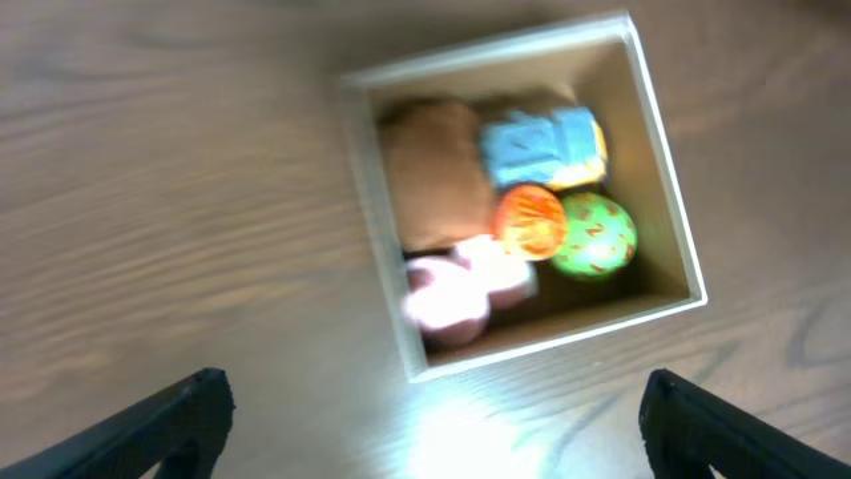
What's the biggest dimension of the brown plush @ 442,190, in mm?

Estimated 103 mm.

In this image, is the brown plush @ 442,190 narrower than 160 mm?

Yes.

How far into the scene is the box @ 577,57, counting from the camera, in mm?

It's about 312 mm away.

